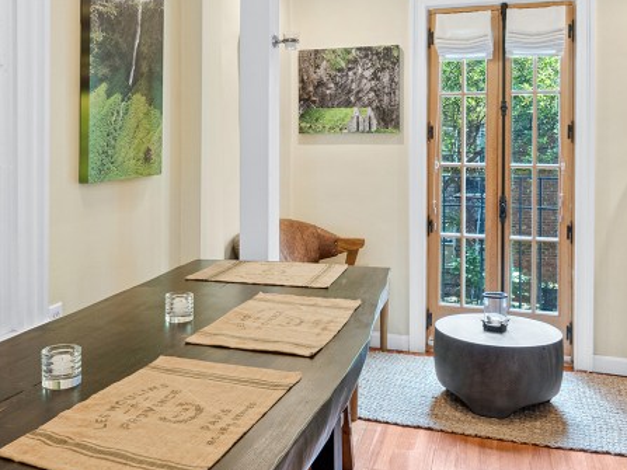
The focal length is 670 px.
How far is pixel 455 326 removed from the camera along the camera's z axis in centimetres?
366

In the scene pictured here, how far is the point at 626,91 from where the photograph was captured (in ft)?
13.3

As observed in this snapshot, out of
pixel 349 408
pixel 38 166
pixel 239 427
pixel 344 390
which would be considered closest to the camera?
pixel 239 427

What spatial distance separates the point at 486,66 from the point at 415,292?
156 cm

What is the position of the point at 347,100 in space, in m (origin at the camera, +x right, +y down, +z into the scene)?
(0.22, -0.92, 4.49)

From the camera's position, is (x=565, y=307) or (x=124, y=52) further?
(x=565, y=307)

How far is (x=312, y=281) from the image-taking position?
6.72 ft

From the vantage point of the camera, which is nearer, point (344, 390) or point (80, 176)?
point (344, 390)

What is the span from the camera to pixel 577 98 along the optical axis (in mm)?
4211

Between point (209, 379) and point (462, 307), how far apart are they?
3.61 meters

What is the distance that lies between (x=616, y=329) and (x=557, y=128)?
49.9 inches

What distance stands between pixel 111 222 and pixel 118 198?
0.10 m

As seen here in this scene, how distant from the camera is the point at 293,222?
4410 mm

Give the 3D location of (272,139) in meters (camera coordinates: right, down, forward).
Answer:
(-0.18, -0.42, 2.89)

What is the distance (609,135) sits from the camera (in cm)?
412

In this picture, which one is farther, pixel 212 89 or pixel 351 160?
pixel 351 160

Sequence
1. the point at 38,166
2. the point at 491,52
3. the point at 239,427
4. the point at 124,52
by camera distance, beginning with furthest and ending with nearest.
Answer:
the point at 491,52 → the point at 124,52 → the point at 38,166 → the point at 239,427

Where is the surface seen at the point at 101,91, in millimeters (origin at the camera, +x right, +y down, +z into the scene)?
(-759, -514, 2330)

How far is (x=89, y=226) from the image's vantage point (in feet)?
7.81

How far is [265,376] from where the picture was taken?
4.25 ft

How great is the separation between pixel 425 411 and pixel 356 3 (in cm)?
259

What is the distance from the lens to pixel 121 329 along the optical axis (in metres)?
1.59

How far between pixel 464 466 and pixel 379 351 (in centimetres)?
160
